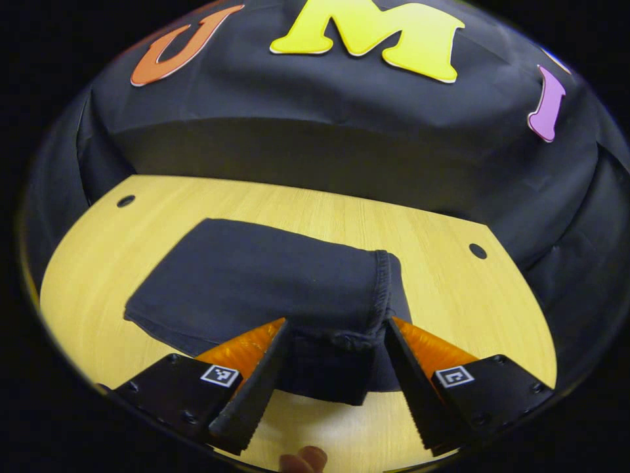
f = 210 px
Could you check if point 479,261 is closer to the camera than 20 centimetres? no
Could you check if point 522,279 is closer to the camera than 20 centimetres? no
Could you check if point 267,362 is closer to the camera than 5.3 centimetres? no
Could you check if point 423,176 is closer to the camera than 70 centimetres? yes
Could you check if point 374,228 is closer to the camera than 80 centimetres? yes
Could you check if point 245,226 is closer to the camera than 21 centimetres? no
